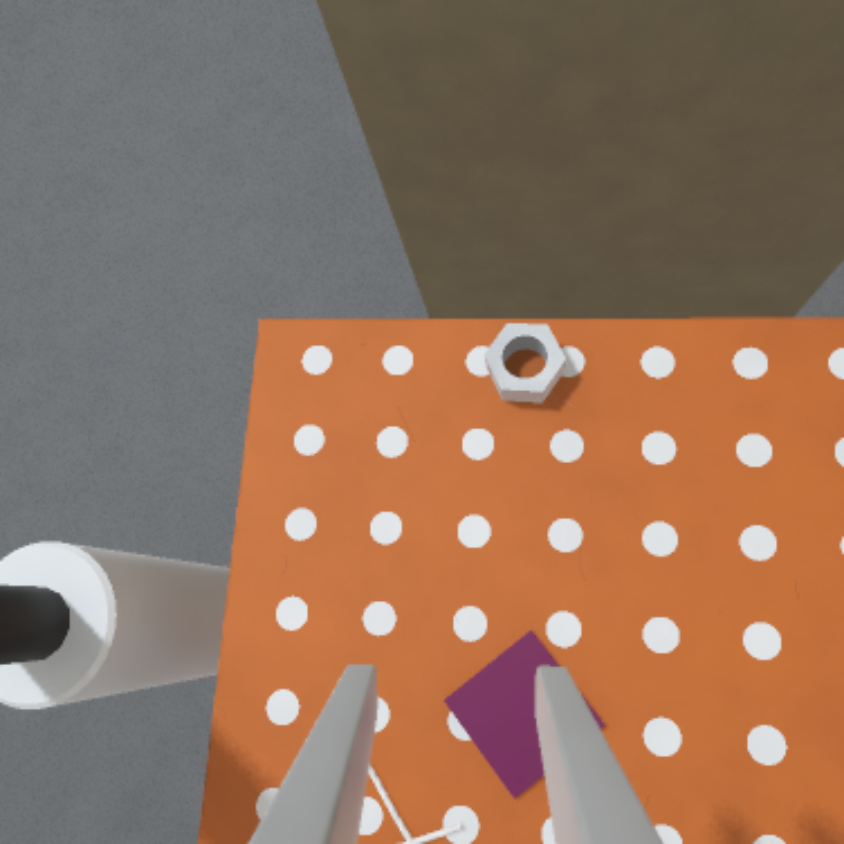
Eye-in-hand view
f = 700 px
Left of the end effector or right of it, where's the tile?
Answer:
Hmm, right.
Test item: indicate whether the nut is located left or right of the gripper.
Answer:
Right, as far as I can tell.
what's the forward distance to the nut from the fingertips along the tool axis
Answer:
I'd say 27.3 cm.
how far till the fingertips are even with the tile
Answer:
19.2 cm or so.
